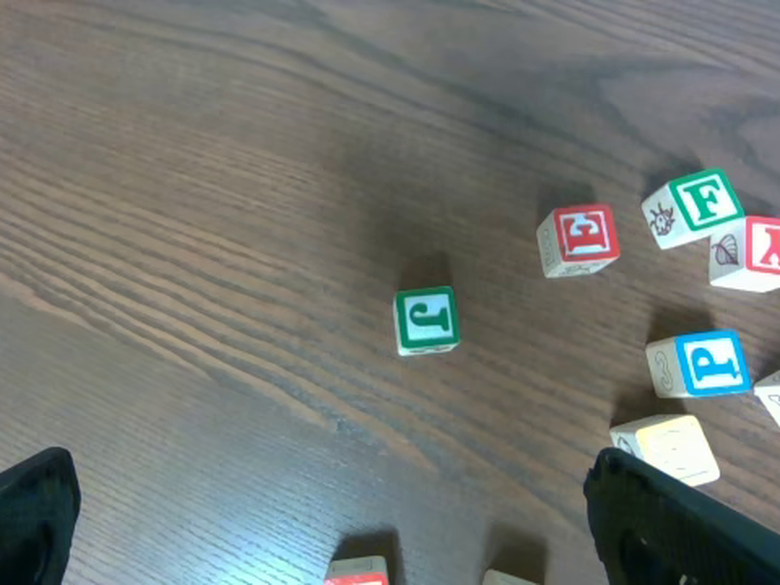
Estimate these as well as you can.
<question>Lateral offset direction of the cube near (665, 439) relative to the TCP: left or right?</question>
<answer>right</answer>
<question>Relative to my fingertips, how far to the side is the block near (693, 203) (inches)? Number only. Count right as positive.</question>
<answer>+7.5</answer>
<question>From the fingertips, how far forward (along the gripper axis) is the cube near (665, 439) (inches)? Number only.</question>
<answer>4.8</answer>
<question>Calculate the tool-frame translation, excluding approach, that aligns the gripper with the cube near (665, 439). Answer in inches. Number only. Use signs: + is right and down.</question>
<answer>(+6.3, +3.9)</answer>
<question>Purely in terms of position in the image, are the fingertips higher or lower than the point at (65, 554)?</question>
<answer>higher</answer>
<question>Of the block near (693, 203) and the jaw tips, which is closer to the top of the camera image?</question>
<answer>the block near (693, 203)</answer>
